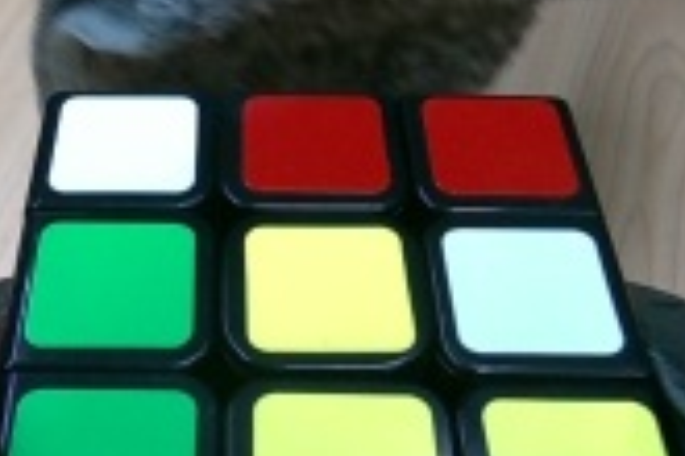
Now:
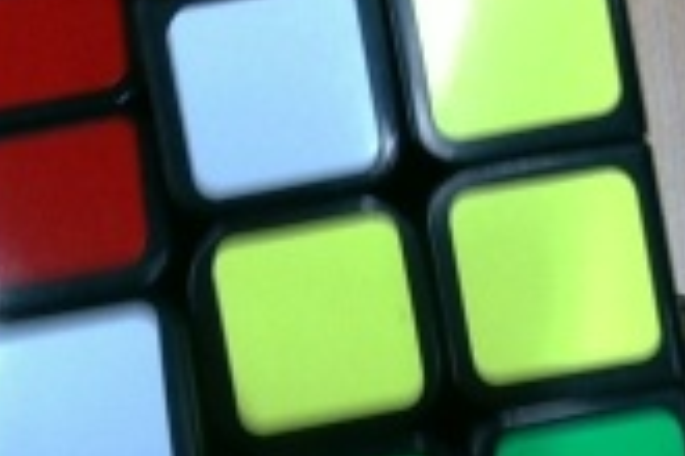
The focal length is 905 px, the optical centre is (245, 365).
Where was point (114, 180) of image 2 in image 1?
moved
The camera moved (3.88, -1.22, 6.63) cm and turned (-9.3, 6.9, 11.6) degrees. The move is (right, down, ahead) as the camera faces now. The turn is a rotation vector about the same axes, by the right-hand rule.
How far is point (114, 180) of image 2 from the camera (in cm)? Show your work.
In image 1: it moved, so can't triangulate
Depth by eye ≈ 6.6 cm
